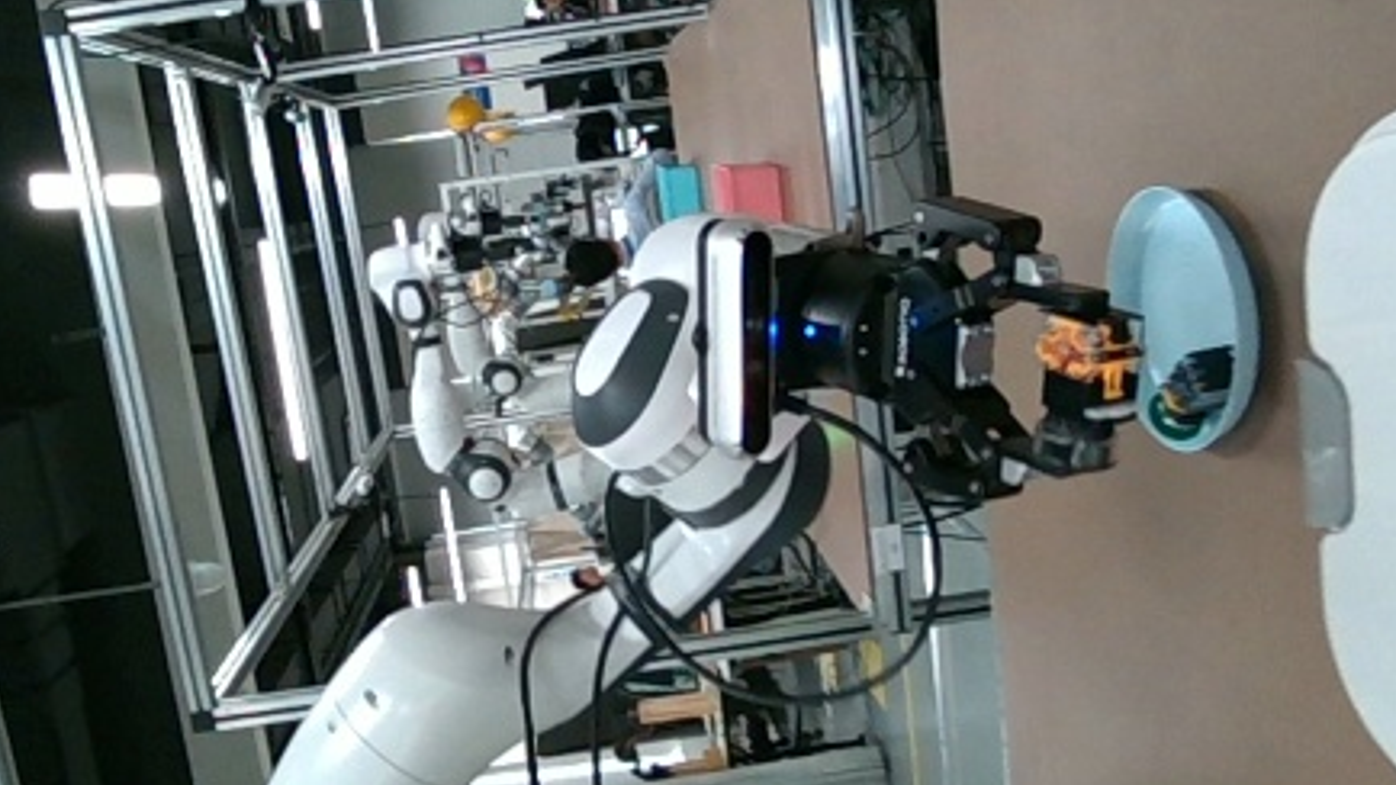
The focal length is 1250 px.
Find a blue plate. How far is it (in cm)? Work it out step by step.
Position in the image: (1172, 275)
Edges: (1161, 188), (1217, 442)
Apparent size = sqrt((1217 - 1161)^2 + (442 - 188)^2) = 260 px
Actual size: about 17.7 cm
Depth = focal length * actual size / apparent size = 1250 * 17.7 / 260 = 85.1 cm
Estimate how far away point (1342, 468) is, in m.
0.442
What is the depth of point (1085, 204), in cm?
101.6
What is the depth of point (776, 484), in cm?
61.8
